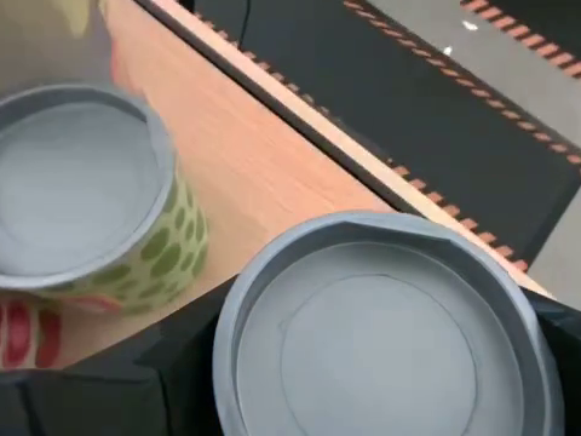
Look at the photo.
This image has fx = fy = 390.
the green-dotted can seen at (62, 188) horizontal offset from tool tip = Left 9 centimetres
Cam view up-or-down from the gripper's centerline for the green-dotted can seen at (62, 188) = Up
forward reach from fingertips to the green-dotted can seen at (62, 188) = 1 centimetre
